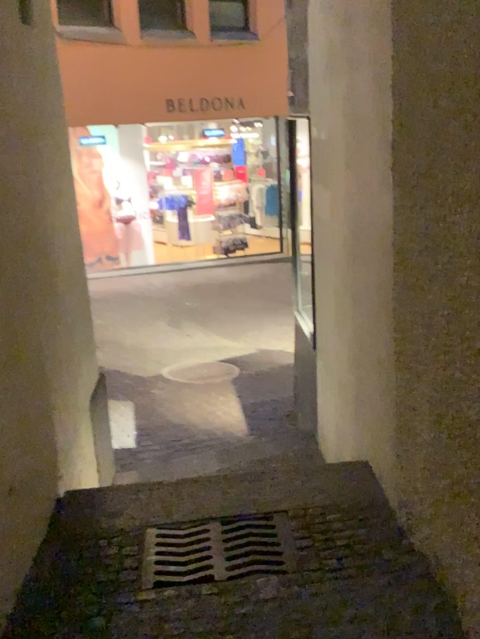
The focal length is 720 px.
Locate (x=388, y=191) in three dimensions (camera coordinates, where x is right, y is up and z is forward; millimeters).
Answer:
(533, 461, 2545)

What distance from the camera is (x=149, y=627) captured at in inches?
82.7

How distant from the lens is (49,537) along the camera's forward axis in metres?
2.61

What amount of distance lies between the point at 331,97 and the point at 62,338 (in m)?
1.77

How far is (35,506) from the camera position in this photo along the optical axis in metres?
2.50

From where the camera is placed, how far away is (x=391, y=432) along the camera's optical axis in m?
2.71

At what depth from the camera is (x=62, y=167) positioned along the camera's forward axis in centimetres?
337

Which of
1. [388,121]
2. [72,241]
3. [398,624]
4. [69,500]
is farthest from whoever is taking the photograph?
[72,241]

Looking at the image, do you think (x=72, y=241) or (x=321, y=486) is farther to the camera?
(x=72, y=241)

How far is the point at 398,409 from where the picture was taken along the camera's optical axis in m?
2.56

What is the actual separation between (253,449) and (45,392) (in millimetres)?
2110

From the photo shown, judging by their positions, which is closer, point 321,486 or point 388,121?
point 388,121

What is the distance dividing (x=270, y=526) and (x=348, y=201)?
4.56 ft

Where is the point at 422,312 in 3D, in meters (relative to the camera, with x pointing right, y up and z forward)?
(0.55, 0.02, 2.16)

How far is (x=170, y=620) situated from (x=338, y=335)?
1703 millimetres

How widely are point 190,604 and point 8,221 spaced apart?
1353 millimetres

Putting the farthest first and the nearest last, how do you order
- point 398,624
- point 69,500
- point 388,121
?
point 69,500, point 388,121, point 398,624

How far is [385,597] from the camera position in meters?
2.16

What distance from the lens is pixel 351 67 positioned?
277 cm

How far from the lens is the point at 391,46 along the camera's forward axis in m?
2.24

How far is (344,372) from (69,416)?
1.29 m

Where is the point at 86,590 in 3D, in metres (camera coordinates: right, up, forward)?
(-0.48, -0.84, 2.27)

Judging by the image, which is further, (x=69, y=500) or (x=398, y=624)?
(x=69, y=500)
